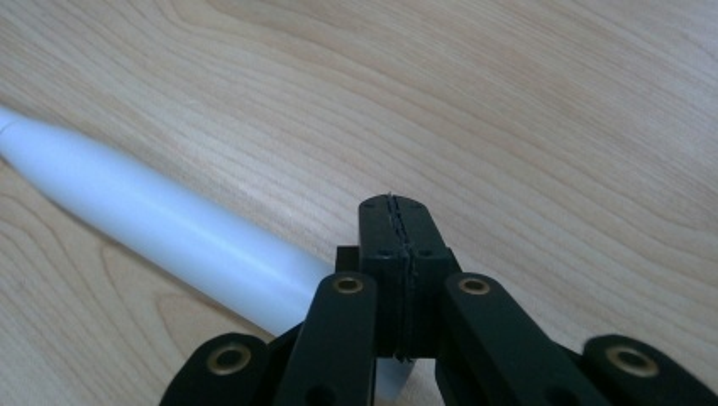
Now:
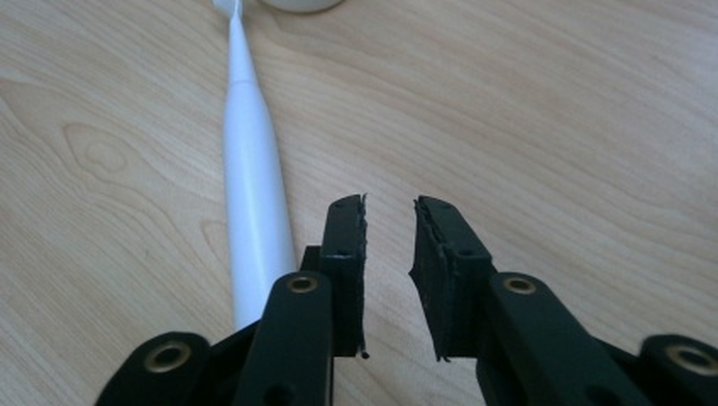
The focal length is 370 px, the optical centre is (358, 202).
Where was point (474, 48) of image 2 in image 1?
[465, 20]
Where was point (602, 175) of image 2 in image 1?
[619, 185]
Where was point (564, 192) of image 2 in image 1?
[572, 207]
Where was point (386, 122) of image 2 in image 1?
[350, 113]
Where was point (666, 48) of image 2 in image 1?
[699, 24]
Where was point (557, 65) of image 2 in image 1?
[566, 43]
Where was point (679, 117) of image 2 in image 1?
[716, 112]
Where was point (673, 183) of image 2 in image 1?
[708, 197]
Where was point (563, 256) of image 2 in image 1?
[568, 293]
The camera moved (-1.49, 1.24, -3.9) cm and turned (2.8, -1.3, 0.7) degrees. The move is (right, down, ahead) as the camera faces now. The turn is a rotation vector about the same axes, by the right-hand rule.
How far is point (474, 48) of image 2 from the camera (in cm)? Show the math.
In image 1: (465, 20)
Lens distortion: small
With the camera's turn undone = (465, 20) rotated by (-2.8, 1.3, -0.7) degrees = (470, 40)
Shift in y = 40 − 48 = -8 px, too small to triangulate
Depth by eye ≈ 21.4 cm
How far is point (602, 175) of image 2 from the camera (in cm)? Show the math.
In image 1: (619, 185)
Lens distortion: small
With the camera's turn undone = (619, 185) rotated by (-2.8, 1.3, -0.7) degrees = (631, 200)
Shift in x = 631 − 602 = 29 px
Pixels from centre = 631 − 358 = 273 px
Depth = (focal length × move right − pixels from centre × move ahead) / shift = (370 × (-1.49) − 273 × (-3.9)) / 29 = (-551.3 − (-1064.7)) / 29 = 513.4 / 29 = 17.7 cm
